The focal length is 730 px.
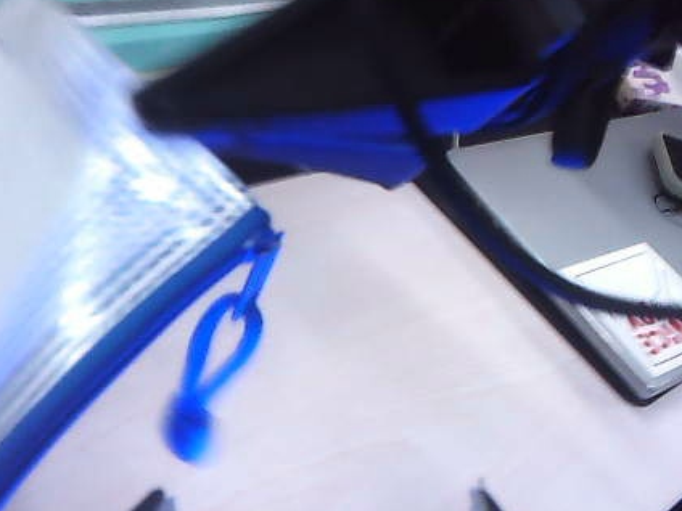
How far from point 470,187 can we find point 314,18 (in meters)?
0.358

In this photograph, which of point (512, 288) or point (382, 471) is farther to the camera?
point (512, 288)

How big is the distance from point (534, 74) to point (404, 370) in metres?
0.288

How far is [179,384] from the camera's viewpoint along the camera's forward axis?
38.6cm

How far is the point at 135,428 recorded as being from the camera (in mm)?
365

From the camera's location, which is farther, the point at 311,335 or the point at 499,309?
the point at 499,309

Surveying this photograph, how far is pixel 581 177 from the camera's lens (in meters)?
0.570

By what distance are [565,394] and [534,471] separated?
0.208 ft

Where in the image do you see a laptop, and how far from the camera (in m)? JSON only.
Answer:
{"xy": [616, 285], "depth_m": 0.487}

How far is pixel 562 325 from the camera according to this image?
47.3 cm

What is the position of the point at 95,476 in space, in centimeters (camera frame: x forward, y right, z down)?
(34.4, -11.0, 9.9)

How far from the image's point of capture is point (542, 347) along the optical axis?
464 millimetres

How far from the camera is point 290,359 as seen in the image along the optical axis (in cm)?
41.3

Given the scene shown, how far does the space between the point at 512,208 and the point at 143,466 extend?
30.3 centimetres

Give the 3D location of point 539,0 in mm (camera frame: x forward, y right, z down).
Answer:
(158, 44, -57)

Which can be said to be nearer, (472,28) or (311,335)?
(472,28)

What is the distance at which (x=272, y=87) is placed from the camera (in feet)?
0.510

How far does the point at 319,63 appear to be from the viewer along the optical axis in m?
0.160
